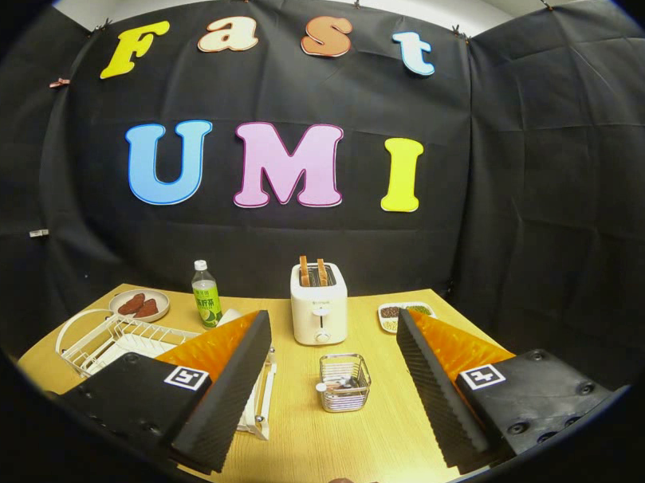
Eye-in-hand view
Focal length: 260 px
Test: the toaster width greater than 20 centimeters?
No.
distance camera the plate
That's 49.7 centimeters.
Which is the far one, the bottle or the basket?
It's the bottle.
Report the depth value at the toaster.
The camera is 49.2 centimeters from the toaster.
